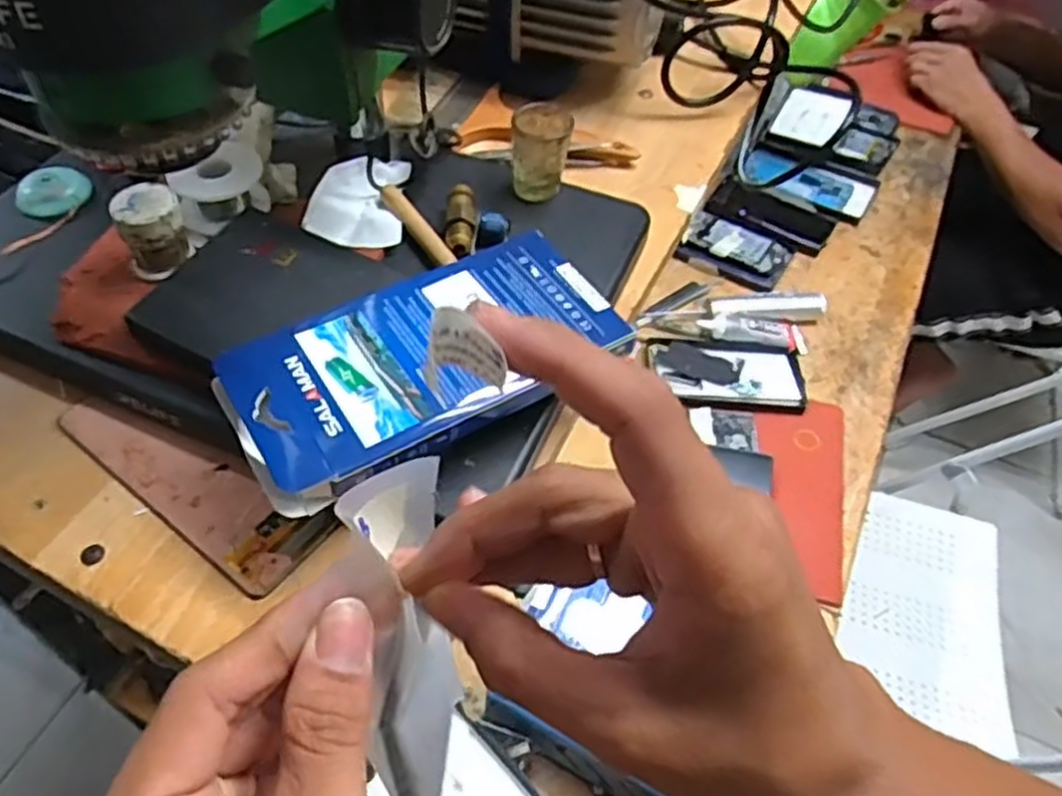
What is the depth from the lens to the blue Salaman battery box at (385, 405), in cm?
36.4
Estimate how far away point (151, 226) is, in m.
0.413
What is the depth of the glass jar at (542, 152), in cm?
48.5
